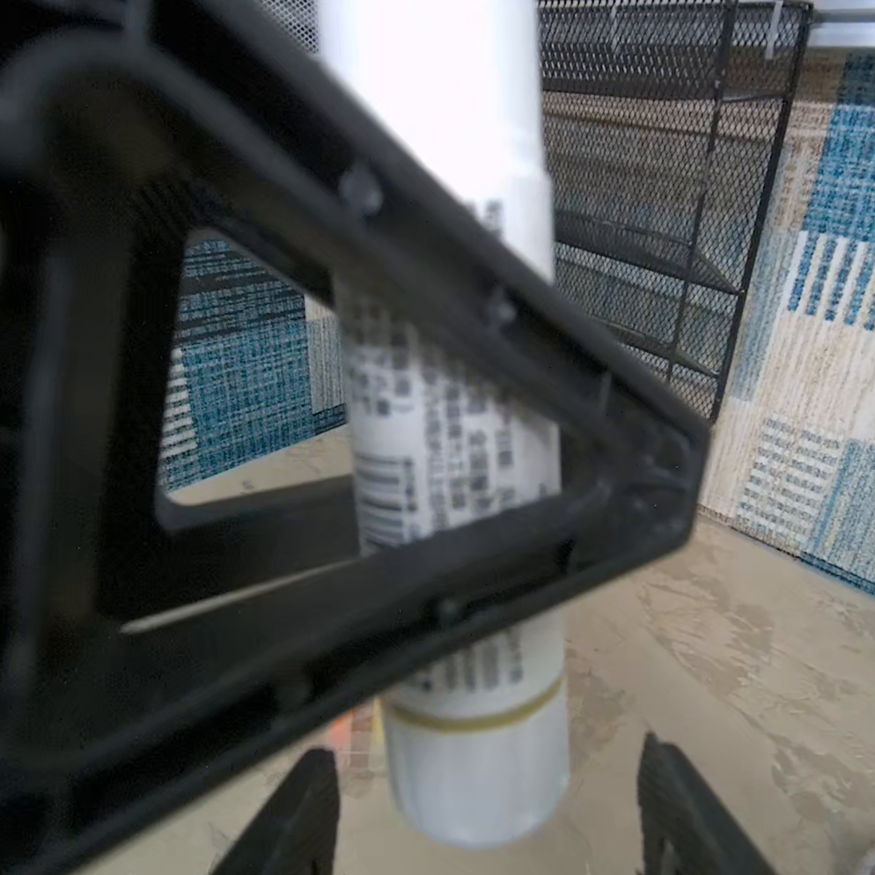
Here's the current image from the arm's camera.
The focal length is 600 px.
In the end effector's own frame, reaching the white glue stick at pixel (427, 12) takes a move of 0.005 m to the left, 0.097 m up and 0.008 m forward.
